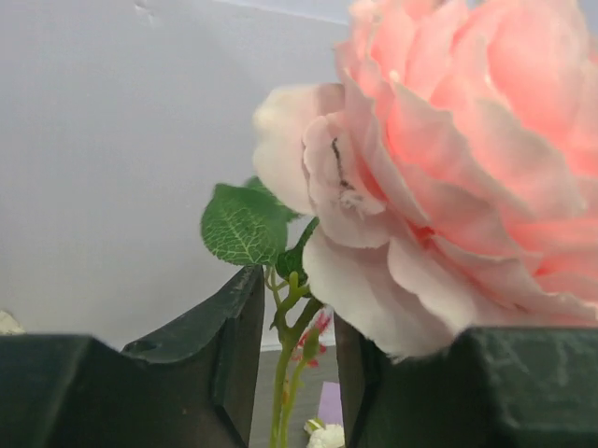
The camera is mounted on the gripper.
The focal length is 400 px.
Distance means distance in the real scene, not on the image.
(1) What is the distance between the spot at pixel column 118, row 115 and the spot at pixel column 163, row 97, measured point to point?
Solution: ~66 mm.
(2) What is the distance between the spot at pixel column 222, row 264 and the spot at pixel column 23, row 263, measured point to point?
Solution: ~298 mm.
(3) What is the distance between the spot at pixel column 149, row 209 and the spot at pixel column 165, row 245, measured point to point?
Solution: ~68 mm.
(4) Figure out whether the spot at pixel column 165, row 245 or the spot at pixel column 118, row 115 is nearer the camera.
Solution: The spot at pixel column 118, row 115.
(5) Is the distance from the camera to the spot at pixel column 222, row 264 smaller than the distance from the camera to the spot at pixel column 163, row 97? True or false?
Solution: False.
